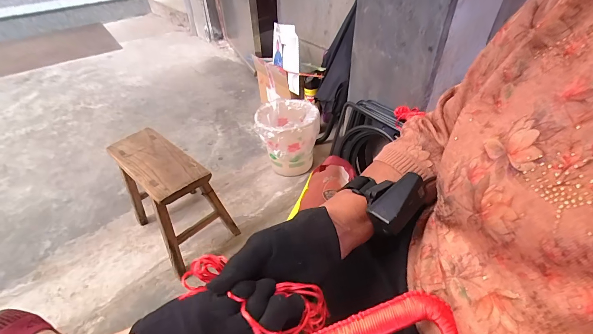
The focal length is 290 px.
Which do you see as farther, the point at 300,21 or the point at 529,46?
the point at 300,21

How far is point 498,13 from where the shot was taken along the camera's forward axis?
757mm

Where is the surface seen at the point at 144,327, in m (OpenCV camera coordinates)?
(-0.282, 0.298, 0.544)

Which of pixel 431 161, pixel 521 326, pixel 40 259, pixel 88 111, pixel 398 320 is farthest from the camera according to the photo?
pixel 88 111

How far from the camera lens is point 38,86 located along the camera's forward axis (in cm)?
171.6

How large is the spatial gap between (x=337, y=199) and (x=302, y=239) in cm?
7.2

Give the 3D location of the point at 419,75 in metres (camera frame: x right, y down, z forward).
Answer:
(0.306, -0.227, 0.729)

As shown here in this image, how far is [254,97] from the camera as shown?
155.7 cm

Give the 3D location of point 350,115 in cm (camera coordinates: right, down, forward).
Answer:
(16.5, -15.9, 89.8)

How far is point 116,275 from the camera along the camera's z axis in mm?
840

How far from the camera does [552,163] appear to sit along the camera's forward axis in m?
0.170

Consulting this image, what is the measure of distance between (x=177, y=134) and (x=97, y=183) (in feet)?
1.262

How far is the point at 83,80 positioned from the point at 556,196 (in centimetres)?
221.6

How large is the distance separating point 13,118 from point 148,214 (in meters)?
1.087

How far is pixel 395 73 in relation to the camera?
773 millimetres

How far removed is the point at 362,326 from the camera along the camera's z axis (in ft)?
0.778

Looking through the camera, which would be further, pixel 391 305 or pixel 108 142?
pixel 108 142

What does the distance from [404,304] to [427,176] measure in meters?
0.149

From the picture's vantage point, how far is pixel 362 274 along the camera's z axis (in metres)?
0.332

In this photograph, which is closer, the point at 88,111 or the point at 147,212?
the point at 147,212

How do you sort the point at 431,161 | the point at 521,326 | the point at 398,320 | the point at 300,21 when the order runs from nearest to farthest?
the point at 521,326 → the point at 398,320 → the point at 431,161 → the point at 300,21

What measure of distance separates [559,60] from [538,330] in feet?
0.546

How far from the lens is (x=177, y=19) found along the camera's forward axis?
2264 millimetres
